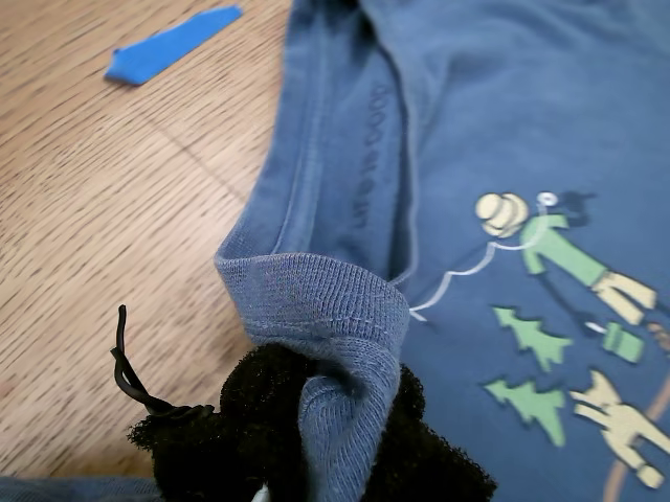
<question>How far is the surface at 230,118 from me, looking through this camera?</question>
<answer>Around 15.4 cm</answer>
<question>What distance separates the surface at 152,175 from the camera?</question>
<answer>Around 14.0 cm</answer>
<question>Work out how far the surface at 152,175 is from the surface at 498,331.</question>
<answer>Around 14.2 cm</answer>
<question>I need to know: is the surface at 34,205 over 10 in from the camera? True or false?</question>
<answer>False</answer>
